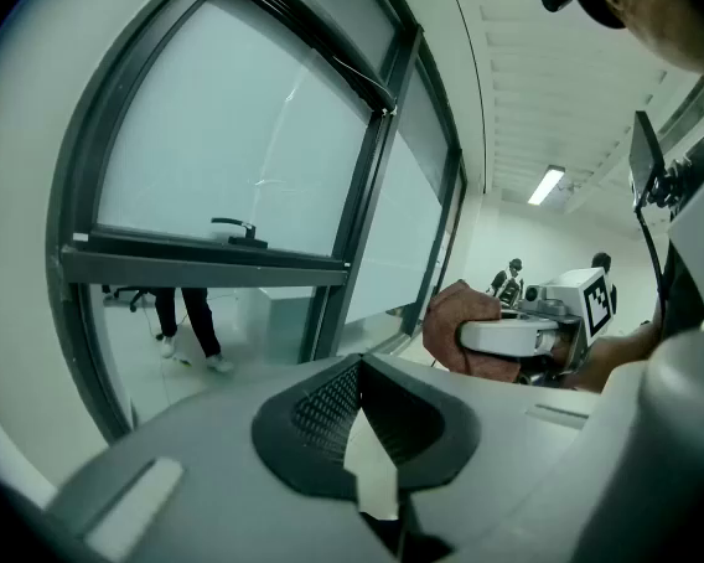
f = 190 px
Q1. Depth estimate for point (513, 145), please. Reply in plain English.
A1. Along the camera's viewing axis, point (513, 145) is 61.1 in out.

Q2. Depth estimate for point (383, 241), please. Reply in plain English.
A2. Along the camera's viewing axis, point (383, 241) is 46.1 in out.

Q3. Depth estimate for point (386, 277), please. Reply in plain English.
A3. Along the camera's viewing axis, point (386, 277) is 53.5 in out.

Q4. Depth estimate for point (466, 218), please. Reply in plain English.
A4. Along the camera's viewing axis, point (466, 218) is 109.5 in out.

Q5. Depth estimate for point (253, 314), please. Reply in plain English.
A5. Along the camera's viewing axis, point (253, 314) is 29.0 in out.

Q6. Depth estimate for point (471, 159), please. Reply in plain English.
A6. Along the camera's viewing axis, point (471, 159) is 79.6 in out.

